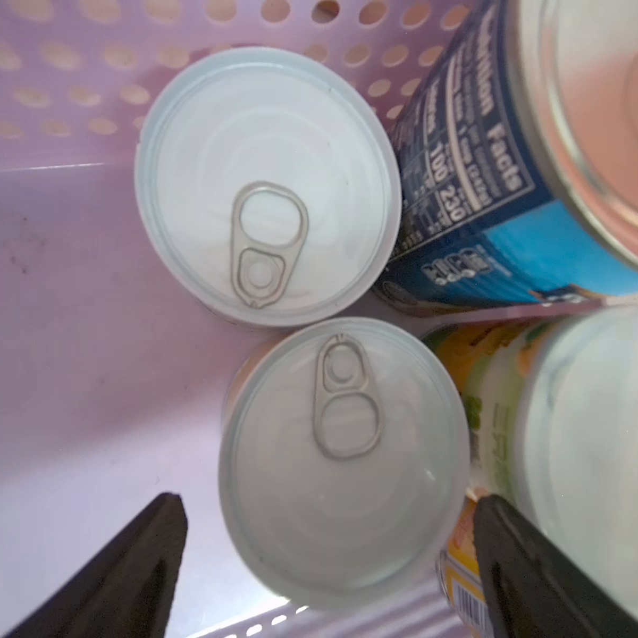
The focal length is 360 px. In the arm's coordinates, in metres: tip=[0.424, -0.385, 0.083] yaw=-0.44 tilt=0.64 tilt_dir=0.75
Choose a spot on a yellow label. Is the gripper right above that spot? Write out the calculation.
Yellow label: at (493, 399)
Spot straight below the gripper: (324, 509)
Offset right in the picture ≈ 0.052 m
Offset up in the picture ≈ 0.027 m
Picture right, in the arm's axes = (cos(yaw), sin(yaw)) = (cos(-0.44), sin(-0.44)) = (0.905, -0.426)
Picture up, in the arm's axes = (-sin(yaw), cos(yaw)) = (0.426, 0.905)
Move = offset right · picture right + offset up · picture up = 0.052 · (0.905, -0.426) + 0.027 · (0.426, 0.905) = (0.059, 0.002) m
Target = tip + move = (0.424, -0.385) + (0.059, 0.002) = (0.483, -0.383) m
Length of the move = √(0.059² + 0.002²) = 0.059 m
Lined up (within 0.02 m)? 0.059 ≥ 0.02, so no
